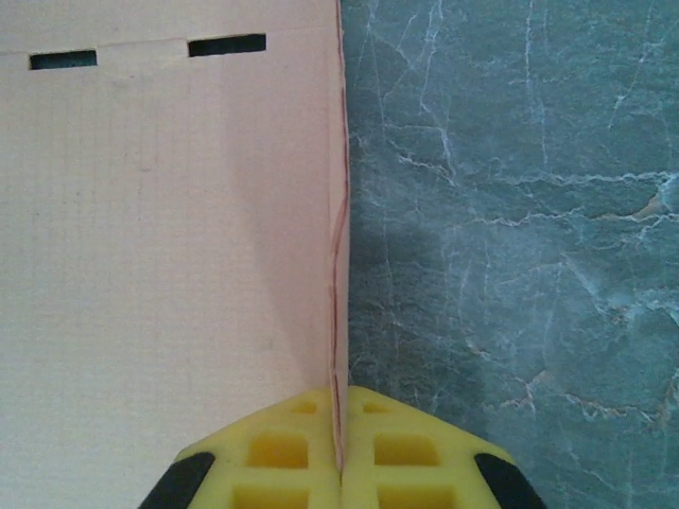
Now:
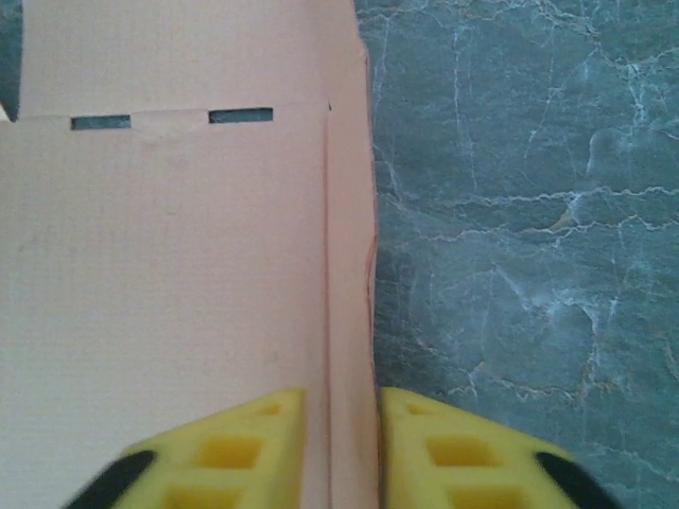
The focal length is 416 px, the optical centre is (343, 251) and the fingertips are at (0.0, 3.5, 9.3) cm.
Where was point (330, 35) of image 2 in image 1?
out of view
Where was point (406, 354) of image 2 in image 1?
[453, 358]
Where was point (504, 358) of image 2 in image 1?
[570, 369]
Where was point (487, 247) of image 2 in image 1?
[556, 235]
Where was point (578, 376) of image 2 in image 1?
[660, 395]
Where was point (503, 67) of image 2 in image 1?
[588, 16]
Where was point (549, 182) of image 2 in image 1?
[636, 160]
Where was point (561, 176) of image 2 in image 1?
[653, 152]
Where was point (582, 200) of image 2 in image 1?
[677, 183]
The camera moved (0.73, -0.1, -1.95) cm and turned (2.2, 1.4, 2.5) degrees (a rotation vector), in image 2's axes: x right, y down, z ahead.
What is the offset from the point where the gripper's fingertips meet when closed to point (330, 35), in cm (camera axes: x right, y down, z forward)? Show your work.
In image 1: out of view, so can't triangulate
Estimated depth ≈ 12.9 cm
Right of the camera = (x − centre x) × depth / focal length = (330 − 343) × 12.9 / 416 = -0.4 cm
Down from the camera = (y − centre y) × depth / focal length = (35 − 251) × 12.9 / 416 = -6.7 cm
Offset = (right, down, depth) − fingertips = (-0.4, -6.7, 12.9) − (0.0, 3.5, 9.3) = (-0.4, -10.2, 3.6) cm
Between the fingers? no
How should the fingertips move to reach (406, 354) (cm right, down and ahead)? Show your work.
In image 1: (453, 358)
Lens distortion: small
Without the rotation = (453, 358) rotated by (-2.2, -1.4, -2.5) degrees = (448, 370)
Disparity in x = 448 − 406 = 42 px
Pixels from centre = 448 − 343 = 105 px
Depth = (focal length × move right − pixels from centre × move ahead) / disparity = (416 × 0.73 − 105 × (-1.95)) / 42 = (303.68 − (-204.75)) / 42 = 508.43 / 42 = 12.1 cm
Right of the camera = (x − centre x) × depth / focal length = (406 − 343) × 12.1 / 416 = 1.8 cm
Down from the camera = (y − centre y) × depth / focal length = (354 − 251) × 12.1 / 416 = 3.0 cm
Offset = (right, down, depth) − fingertips = (1.8, 3.0, 12.1) − (0.0, 3.5, 9.3) = (1.8, -0.5, 2.8) cm
Between the fingers? no
